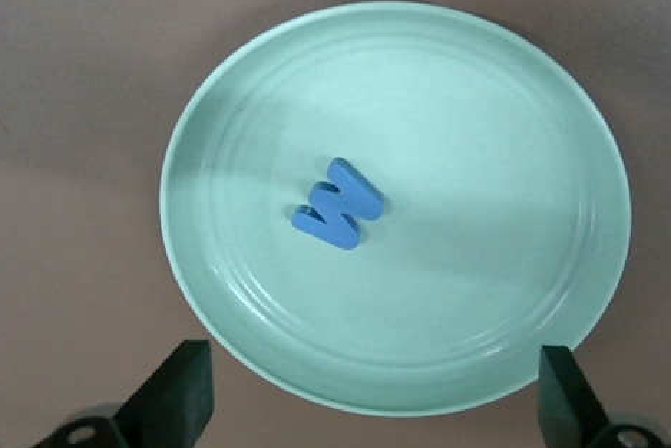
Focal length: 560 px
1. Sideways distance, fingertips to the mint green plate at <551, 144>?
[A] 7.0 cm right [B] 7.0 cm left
[A]
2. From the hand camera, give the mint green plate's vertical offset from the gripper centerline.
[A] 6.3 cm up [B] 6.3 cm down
[A]
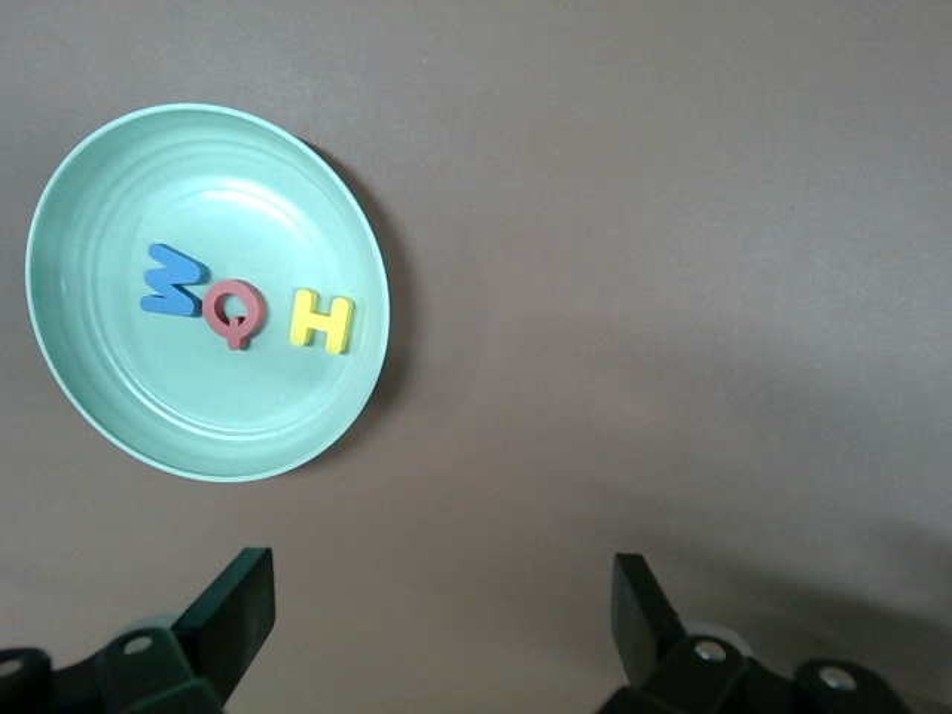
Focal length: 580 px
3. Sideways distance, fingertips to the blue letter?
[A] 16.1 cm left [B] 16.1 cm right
[A]
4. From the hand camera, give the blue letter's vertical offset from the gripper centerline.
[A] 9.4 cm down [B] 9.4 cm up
[B]
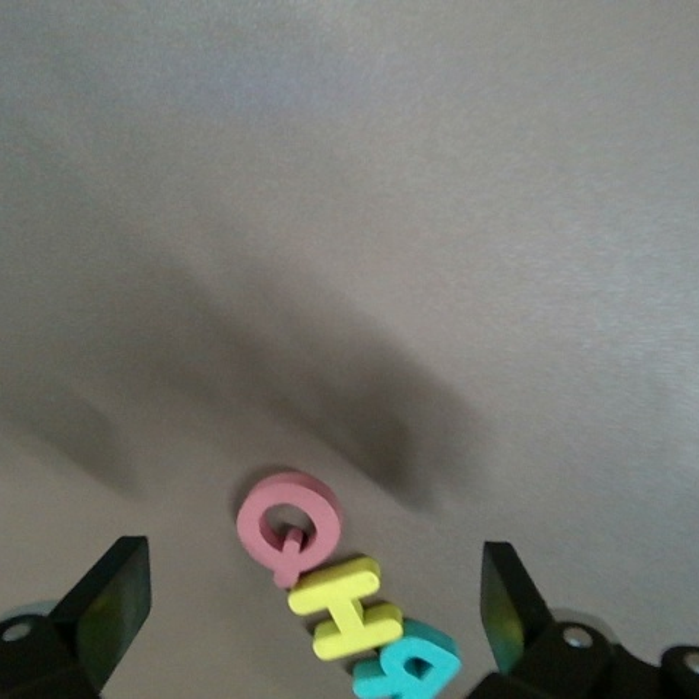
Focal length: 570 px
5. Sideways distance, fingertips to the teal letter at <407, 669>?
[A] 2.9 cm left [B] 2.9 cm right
[B]
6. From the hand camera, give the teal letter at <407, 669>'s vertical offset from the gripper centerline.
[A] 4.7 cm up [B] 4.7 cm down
[B]
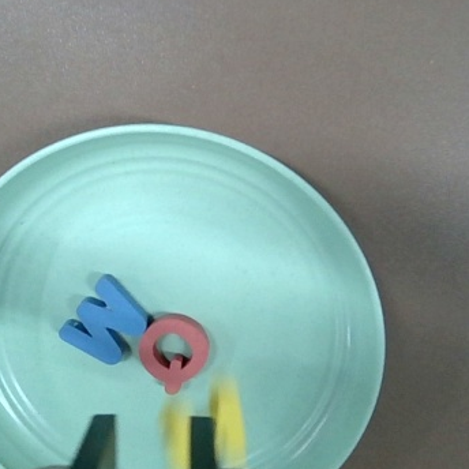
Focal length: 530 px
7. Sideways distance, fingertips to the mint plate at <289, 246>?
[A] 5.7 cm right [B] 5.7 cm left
[A]
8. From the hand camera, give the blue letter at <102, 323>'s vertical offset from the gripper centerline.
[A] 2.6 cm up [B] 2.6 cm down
[A]
